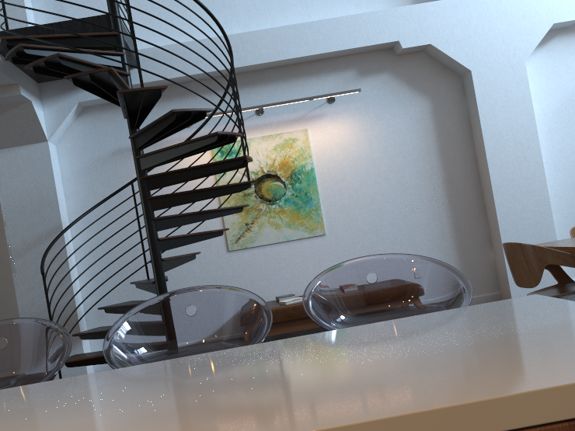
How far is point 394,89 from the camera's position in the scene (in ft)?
25.6

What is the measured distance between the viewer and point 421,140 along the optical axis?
7.80 m

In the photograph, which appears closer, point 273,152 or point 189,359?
point 189,359

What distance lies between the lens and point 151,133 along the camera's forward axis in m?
5.74

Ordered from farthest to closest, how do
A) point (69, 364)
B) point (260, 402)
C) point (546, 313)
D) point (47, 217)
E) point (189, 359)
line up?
point (47, 217)
point (69, 364)
point (189, 359)
point (546, 313)
point (260, 402)

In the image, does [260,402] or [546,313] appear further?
[546,313]

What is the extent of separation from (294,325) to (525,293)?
261 centimetres

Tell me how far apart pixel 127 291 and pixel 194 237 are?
148 cm

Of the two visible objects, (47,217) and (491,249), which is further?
(491,249)

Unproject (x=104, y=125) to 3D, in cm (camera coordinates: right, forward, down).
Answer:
(-203, 758, -100)

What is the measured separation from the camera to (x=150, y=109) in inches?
222

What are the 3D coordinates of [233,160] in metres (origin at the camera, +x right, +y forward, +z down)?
(-0.46, 5.89, -0.47)

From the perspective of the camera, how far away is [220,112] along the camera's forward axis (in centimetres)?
738

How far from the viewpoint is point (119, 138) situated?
7.59 meters

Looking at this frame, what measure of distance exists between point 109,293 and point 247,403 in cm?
662

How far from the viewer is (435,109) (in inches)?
308

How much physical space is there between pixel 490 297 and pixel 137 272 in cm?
395

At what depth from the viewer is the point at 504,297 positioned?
25.3 ft

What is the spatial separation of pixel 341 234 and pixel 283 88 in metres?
1.75

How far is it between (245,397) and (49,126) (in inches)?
260

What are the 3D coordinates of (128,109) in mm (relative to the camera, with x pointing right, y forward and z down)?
(-1328, 5734, -889)

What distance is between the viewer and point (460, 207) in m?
7.80

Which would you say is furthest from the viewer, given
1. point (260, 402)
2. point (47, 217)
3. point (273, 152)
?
point (273, 152)
